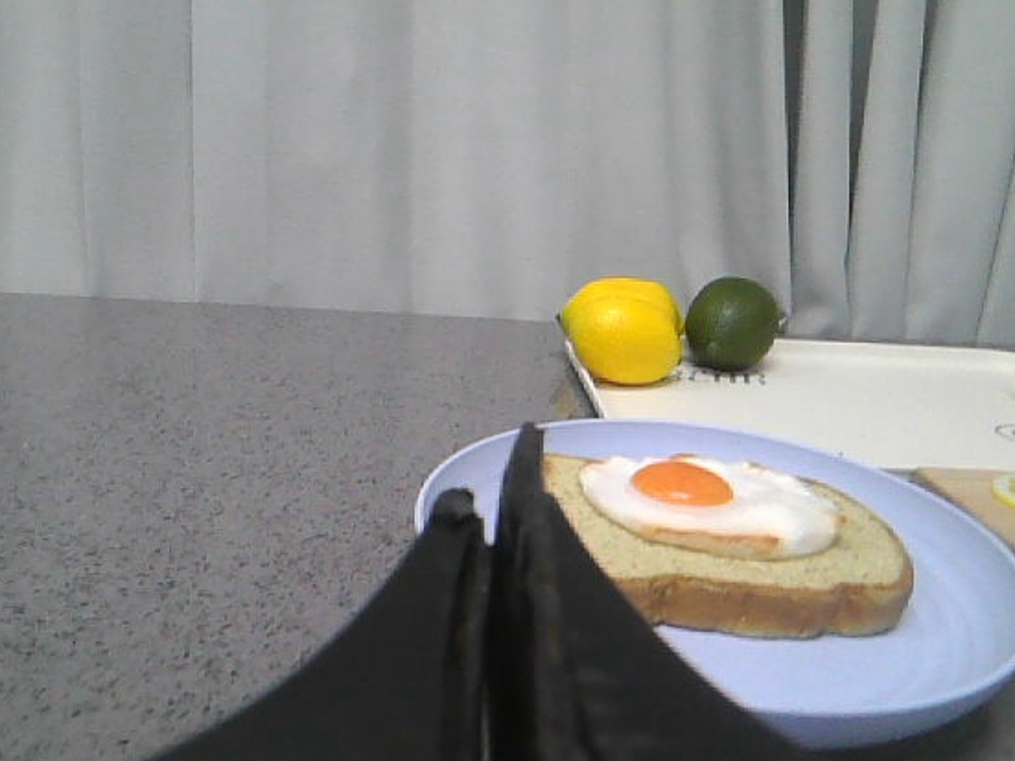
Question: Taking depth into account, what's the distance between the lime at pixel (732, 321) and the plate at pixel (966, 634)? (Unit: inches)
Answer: roughly 13.6 inches

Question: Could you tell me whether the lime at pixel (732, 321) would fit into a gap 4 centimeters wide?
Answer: no

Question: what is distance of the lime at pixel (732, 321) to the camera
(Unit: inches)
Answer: roughly 25.4 inches

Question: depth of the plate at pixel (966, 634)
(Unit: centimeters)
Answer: roughly 32.1 centimeters

